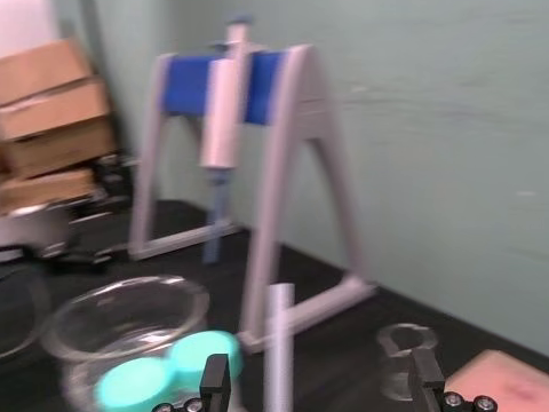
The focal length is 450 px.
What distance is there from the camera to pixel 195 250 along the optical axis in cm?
66.8

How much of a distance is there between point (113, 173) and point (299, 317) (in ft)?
4.768

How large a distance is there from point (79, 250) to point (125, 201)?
0.084 m

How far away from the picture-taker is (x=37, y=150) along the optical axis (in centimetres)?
171.7

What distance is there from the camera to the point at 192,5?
1203 millimetres

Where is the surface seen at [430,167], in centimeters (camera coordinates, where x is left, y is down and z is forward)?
(-26.1, -6.4, 74.3)

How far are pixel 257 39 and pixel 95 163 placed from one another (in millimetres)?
1088

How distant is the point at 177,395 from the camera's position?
227mm

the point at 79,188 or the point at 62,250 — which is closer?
the point at 62,250

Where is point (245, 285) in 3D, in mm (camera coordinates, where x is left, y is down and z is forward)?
(36, 98, 558)

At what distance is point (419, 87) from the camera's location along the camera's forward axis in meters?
0.723

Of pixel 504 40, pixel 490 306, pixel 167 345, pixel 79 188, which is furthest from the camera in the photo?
pixel 79 188

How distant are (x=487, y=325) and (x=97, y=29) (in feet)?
5.751

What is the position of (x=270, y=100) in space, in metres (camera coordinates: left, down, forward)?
(0.003, -0.100, 0.426)

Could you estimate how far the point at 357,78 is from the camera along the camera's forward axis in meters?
0.821

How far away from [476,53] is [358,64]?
0.226 metres

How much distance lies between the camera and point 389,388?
362 millimetres

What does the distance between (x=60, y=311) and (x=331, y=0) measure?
735 mm

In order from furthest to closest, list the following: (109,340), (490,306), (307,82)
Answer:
(490,306) → (307,82) → (109,340)

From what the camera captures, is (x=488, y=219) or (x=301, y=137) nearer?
(x=301, y=137)

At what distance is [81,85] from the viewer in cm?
174.3

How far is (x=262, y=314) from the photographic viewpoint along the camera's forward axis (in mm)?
421

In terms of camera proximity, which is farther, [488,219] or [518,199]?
[488,219]
